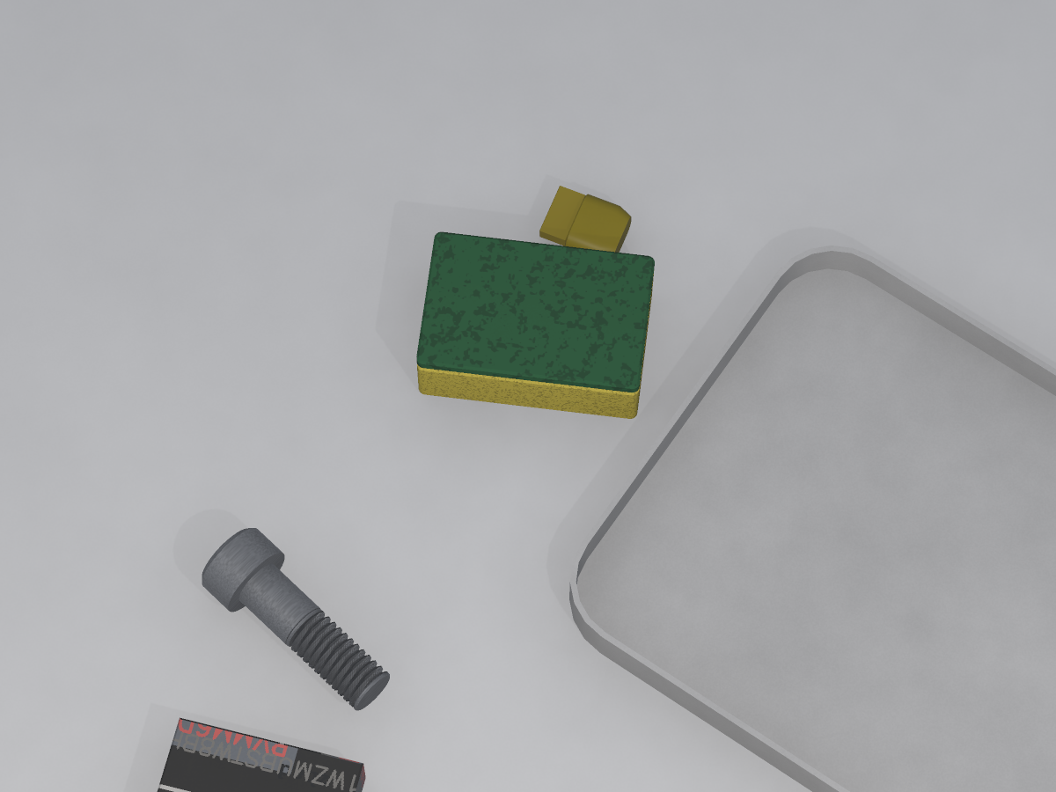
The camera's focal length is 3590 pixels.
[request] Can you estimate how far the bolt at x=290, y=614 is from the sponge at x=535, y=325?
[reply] About 0.15 m.
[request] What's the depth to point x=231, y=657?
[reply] Point x=231, y=657 sits about 1.41 m away.
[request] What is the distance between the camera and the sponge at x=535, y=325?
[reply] It's about 1.43 m away.
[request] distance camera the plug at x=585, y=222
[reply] That's 1.47 m.
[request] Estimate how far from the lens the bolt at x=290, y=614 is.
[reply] It's roughly 1.39 m from the lens.
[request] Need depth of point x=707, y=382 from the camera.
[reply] Somewhere near 1.44 m.
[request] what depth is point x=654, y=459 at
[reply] It's 1.43 m away.
